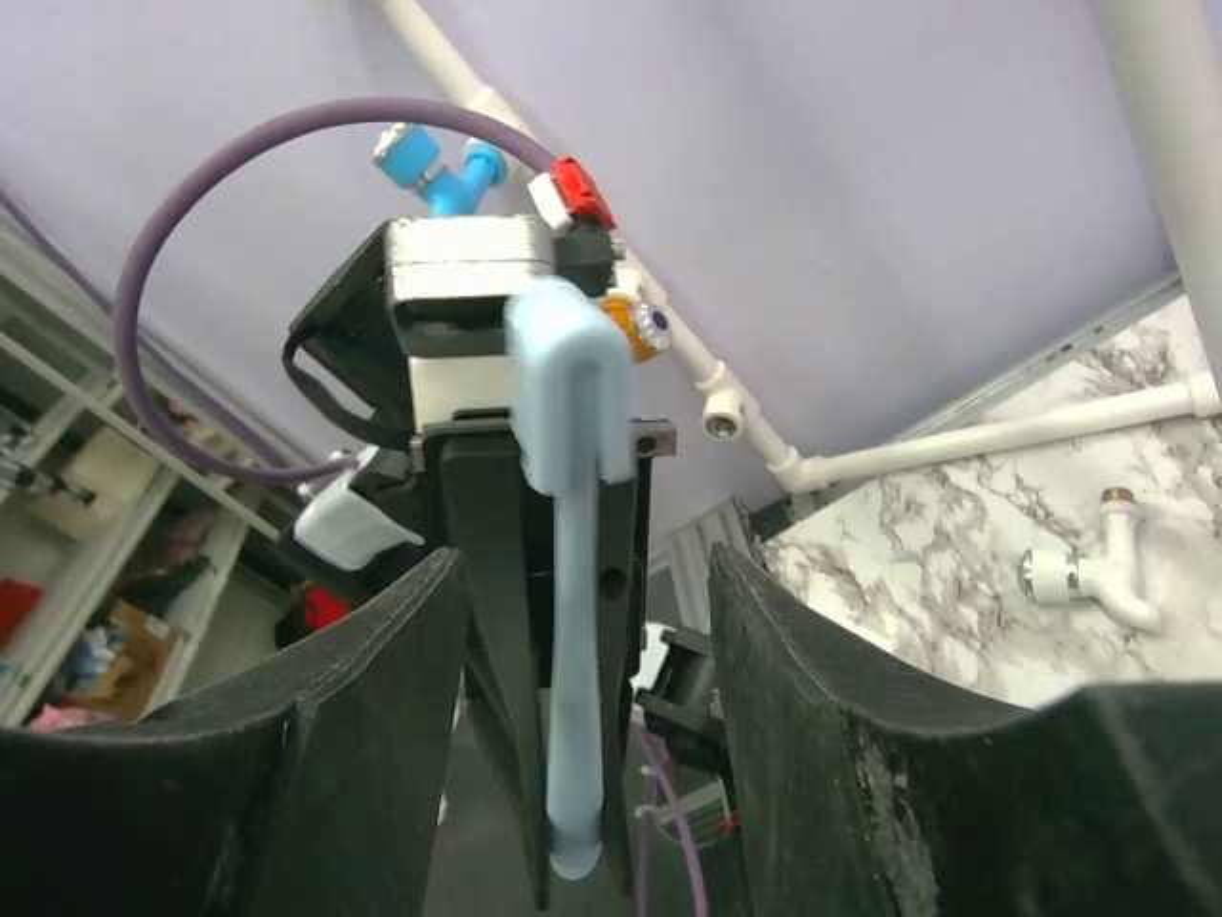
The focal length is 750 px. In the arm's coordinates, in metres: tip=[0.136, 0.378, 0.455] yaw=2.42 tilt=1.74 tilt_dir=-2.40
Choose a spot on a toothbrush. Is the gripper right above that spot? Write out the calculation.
Toothbrush: pixel (569, 402)
Where the gripper would land: below the picture
Offset right in the picture ≈ 0.027 m
Offset up in the picture ≈ -0.017 m (measured parallel to the ground, though from here the point appears above the landing spot)
Picture right, in the arm's axes = (cos(yaw), sin(yaw)) = (cos(2.42), sin(2.42)) = (-0.751, 0.661)
Picture up, in the arm's axes = (-sin(yaw), cos(yaw)) = (-0.661, -0.751)
Move = offset right × picture right + offset up × picture up = 0.027 × (-0.751, 0.661) + (-0.017) × (-0.661, -0.751) = (-0.009, 0.031) m
New position = tip + move = (0.136, 0.378) + (-0.009, 0.031) = (0.127, 0.409) m
Distance to move = √((-0.009)² + 0.031²) = 0.032 m
Lined up (within 0.02 m)? 0.032 ≥ 0.02, so no
